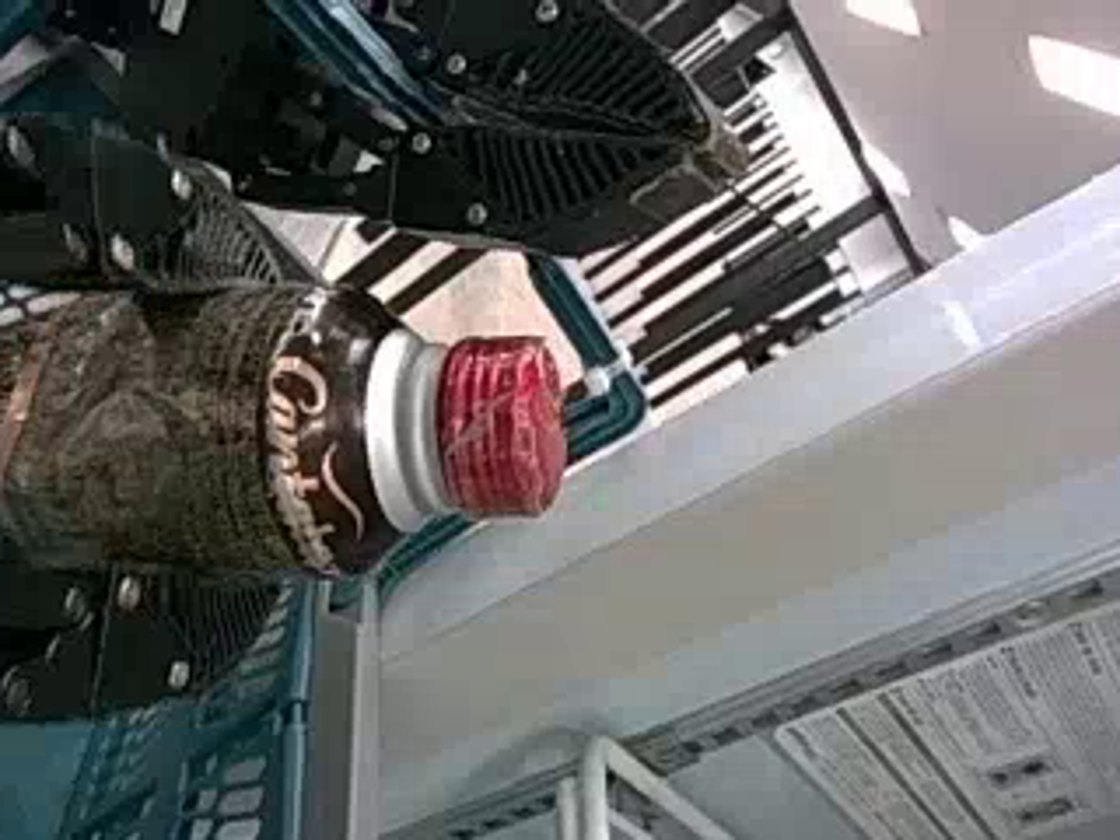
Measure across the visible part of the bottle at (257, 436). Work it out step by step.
Real size ≈ 4.9 cm
Endpoints: (252, 569), (263, 289)
Apparent size = √((263 − 252)² + (569 − 289)²) = 280 px
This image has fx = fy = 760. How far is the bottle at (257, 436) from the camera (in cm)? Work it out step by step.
Distance from the camera = focal length × real size ÷ apparent size = 760 × 4.9 ÷ 280 = 13.3 cm
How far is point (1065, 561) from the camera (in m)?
0.207
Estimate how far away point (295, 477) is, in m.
0.123
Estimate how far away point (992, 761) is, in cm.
26.6
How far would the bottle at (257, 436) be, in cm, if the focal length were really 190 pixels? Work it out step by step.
Distance from the camera = focal length × real size ÷ apparent size = 190 × 4.9 ÷ 280 = 3.3 cm
